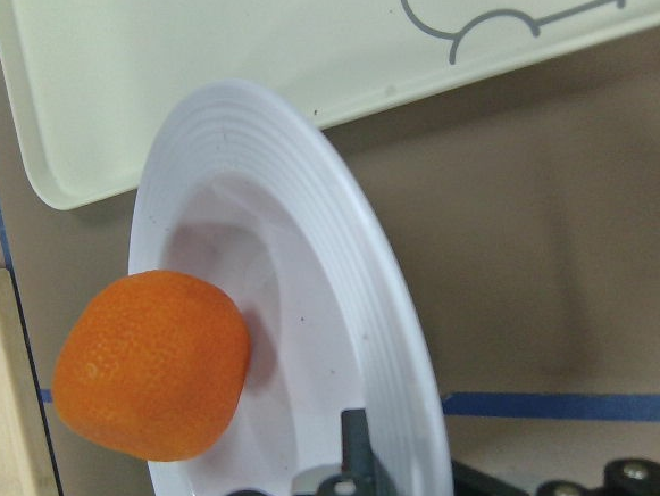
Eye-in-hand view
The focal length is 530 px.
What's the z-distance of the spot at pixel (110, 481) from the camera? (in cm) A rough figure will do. 33 centimeters
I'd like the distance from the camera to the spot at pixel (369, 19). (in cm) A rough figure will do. 21 centimeters
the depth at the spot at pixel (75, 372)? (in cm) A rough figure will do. 20 centimeters
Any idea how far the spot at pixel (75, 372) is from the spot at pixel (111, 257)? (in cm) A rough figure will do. 12 centimeters
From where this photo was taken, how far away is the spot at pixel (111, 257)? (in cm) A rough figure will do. 31 centimeters
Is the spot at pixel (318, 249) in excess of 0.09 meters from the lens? yes
